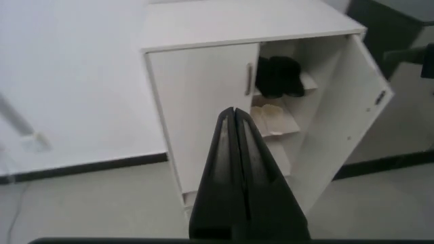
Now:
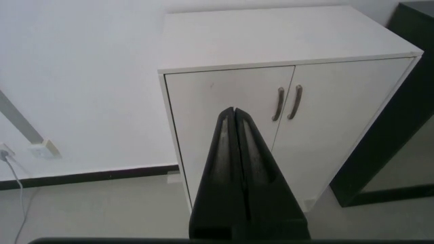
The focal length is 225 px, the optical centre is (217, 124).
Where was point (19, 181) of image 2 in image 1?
[10, 176]
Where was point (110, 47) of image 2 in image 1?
[97, 37]
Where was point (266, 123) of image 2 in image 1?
[239, 98]
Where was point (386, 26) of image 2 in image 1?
[345, 13]
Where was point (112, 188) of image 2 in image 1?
[103, 178]
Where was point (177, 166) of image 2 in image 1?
[166, 153]
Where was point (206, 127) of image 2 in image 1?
[188, 102]
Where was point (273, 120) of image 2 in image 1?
[246, 94]
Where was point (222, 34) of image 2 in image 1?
[198, 20]
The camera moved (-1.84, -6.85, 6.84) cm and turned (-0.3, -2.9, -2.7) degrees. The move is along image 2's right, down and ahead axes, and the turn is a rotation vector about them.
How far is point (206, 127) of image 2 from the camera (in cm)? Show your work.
Match in image 1: (188, 102)
Lens distortion: small
With the camera's turn undone = (188, 102) rotated by (0.3, 2.9, 2.7) degrees = (201, 100)
Shift in y = 100 − 127 = -27 px
Pixels from centre = 100 − 124 = -24 px
Depth = (focal length × move down − pixels from centre × move ahead) ÷ shift = (225 × (-6.85) − (-24) × 6.84) ÷ (-27) = (-1541.25 − (-164.16)) ÷ (-27) = -1377.09 ÷ (-27) = 51.0 cm
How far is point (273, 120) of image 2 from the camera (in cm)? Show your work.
Match in image 1: (246, 94)
Lens distortion: small
With the camera's turn undone = (246, 94) rotated by (0.3, 2.9, 2.7) degrees = (259, 94)
Shift in y = 94 − 120 = -26 px
Pixels from centre = 94 − 124 = -30 px
Depth = (focal length × move down − pixels from centre × move ahead) ÷ shift = (225 × (-6.85) − (-30) × 6.84) ÷ (-26) = (-1541.25 − (-205.2)) ÷ (-26) = -1336.05 ÷ (-26) = 51.4 cm
